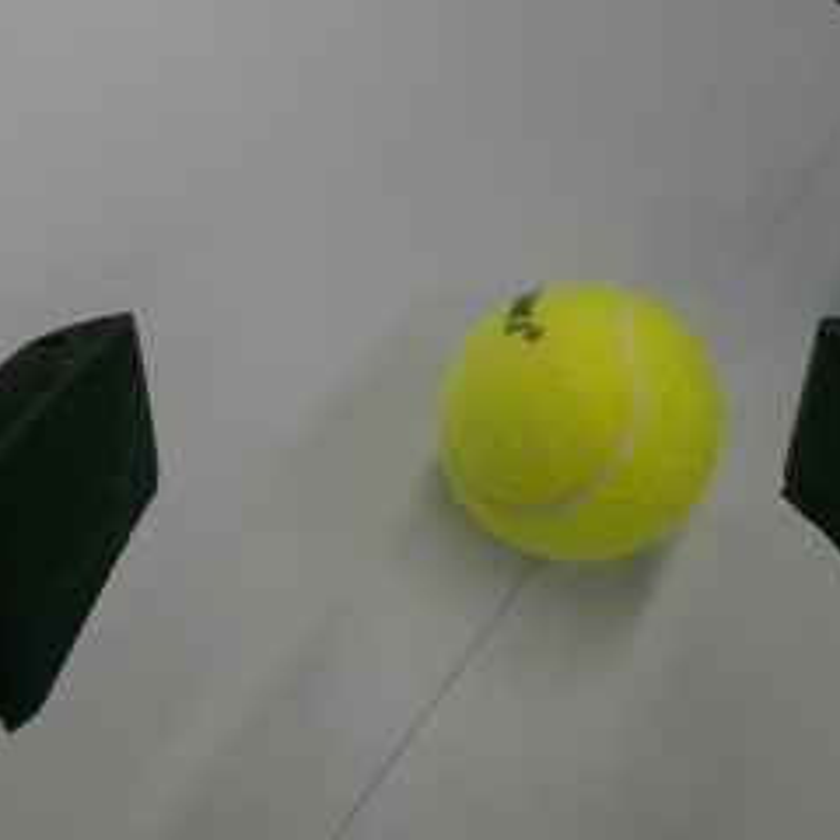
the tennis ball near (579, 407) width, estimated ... 62 millimeters
